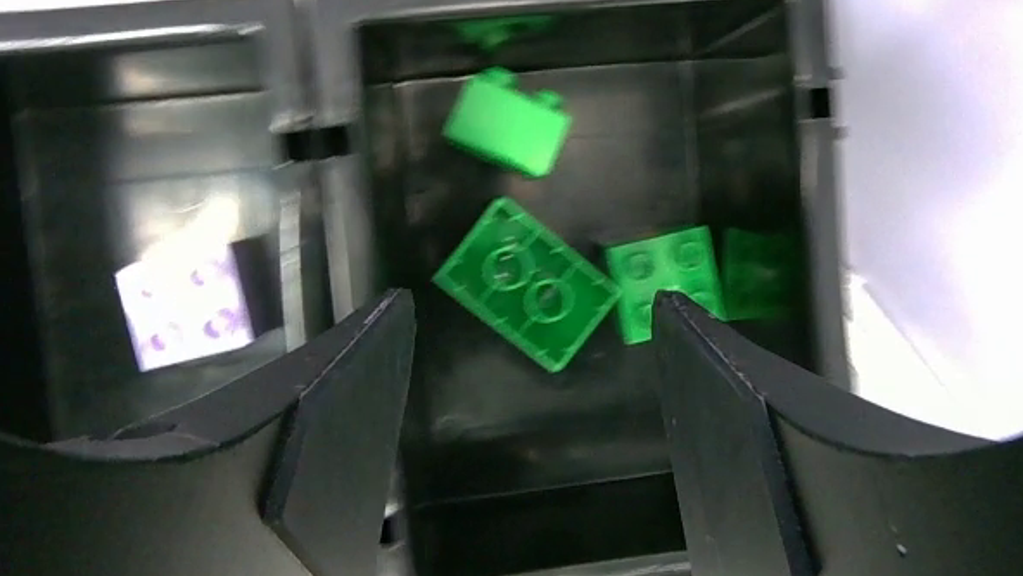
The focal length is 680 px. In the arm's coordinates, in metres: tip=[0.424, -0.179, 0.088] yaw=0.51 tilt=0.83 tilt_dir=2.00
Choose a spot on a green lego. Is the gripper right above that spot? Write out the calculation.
Green lego: at (514, 274)
Where the gripper would land: (516, 275)
Gap right in the image ≈ 0.000 m
Gap up in the image ≈ 0.000 m
Image right, in the arm's axes = (cos(yaw), sin(yaw)) = (cos(0.51), sin(0.51)) = (0.873, 0.488)
Image up, in the arm's axes = (-sin(yaw), cos(yaw)) = (-0.488, 0.873)
Move = gap right · image right + gap up · image up = 0.000 · (0.873, 0.488) + 0.000 · (-0.488, 0.873) = (0.000, 0.000) m
Target = tip + move = (0.424, -0.179) + (0.000, 0.000) = (0.424, -0.179) m
Length of the move = √(0.000² + 0.000²) = 0.000 m
Lined up (within 0.02 m)? 0.000 < 0.02, so yes
